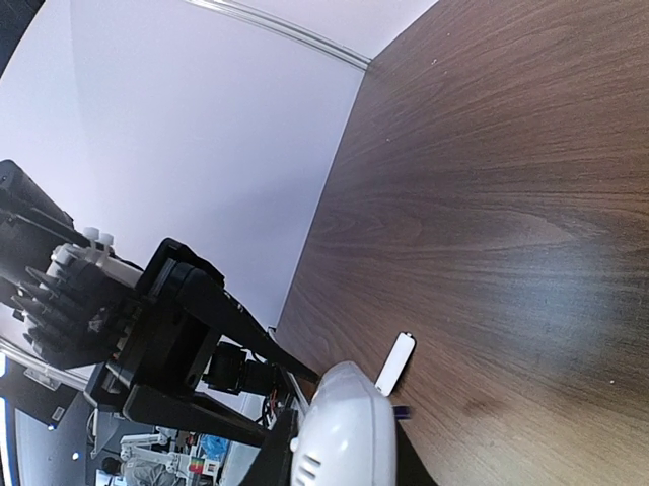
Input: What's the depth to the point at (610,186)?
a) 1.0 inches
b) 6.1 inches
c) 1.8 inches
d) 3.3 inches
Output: b
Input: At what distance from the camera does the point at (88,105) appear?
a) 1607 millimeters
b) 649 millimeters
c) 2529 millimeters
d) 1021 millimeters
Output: b
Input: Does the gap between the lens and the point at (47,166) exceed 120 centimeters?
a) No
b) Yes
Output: a
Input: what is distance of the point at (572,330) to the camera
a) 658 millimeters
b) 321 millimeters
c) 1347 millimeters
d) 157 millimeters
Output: d
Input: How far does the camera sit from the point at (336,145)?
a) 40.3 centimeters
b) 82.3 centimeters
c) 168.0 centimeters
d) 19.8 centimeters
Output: b
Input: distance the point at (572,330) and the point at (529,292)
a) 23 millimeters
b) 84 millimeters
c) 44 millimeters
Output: c
